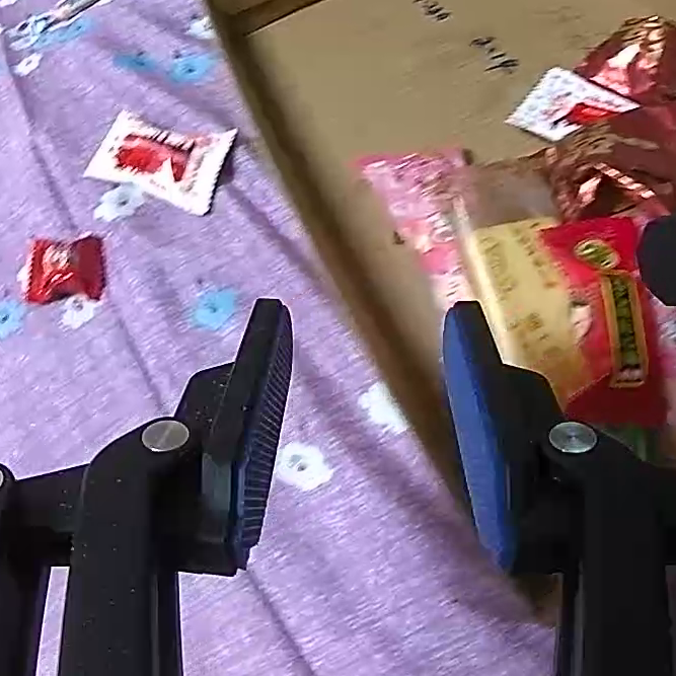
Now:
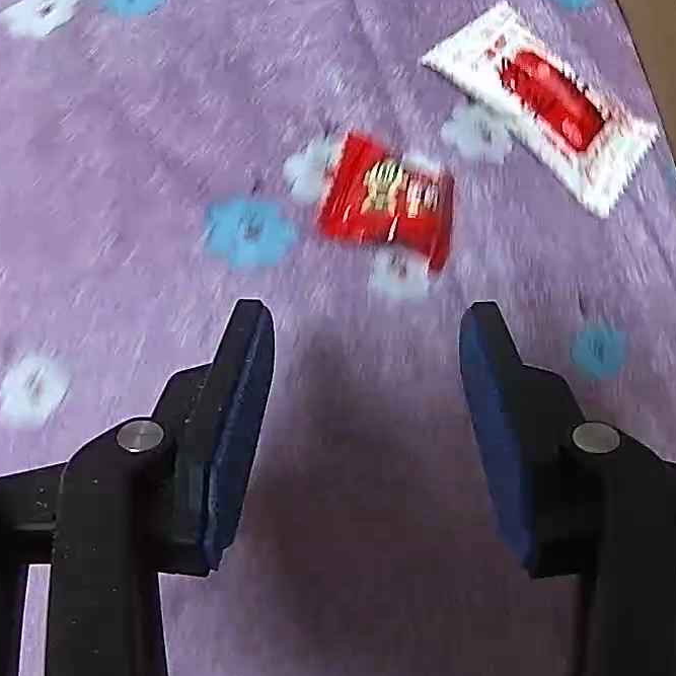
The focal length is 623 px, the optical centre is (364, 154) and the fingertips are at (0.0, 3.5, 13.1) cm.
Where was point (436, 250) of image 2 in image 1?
[90, 287]
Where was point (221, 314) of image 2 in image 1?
out of view
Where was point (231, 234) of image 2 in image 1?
out of view
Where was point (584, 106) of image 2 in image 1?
[170, 149]
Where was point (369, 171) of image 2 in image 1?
[44, 258]
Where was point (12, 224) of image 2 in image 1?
out of view
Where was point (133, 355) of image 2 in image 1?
out of view
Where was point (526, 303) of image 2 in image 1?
[152, 298]
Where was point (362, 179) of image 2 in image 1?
[42, 263]
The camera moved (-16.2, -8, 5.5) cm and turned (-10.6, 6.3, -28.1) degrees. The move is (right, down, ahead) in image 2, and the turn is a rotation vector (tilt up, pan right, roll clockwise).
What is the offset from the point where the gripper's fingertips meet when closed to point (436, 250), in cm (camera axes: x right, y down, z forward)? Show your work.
Match in image 1: (90, 287)
Lens distortion: too large to triangulate
Estimated depth ≈ 17.3 cm
Right of the camera = (x - centre x) × depth / focal length = (436 - 364) × 17.3 / 623 = 2.0 cm
Down from the camera = (y - centre y) × depth / focal length = (250 - 154) × 17.3 / 623 = 2.7 cm
From the fingertips = (right, down, depth) - fingertips = (2.0, 2.7, 17.3) - (0.0, 3.5, 13.1) = (2.0, -0.8, 4.2) cm
Between the fingers? no
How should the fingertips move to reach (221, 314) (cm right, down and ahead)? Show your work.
Match in image 1: out of view, so can't triangulate
Estimated depth ≈ 15.4 cm
Right of the camera ≈ -3.7 cm
Down from the camera ≈ 4.1 cm
From the fingertips = (right, down, depth) - fingertips = (-3.7, 4.1, 15.4) - (0.0, 3.5, 13.1) = (-3.7, 0.6, 2.3) cm
Between the fingers? no
